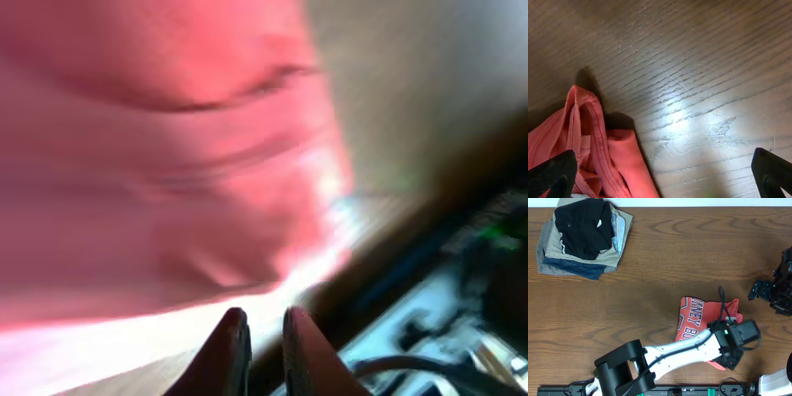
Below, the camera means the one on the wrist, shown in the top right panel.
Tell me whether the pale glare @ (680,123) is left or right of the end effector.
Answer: right
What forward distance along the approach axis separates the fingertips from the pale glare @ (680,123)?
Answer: 8.4 centimeters
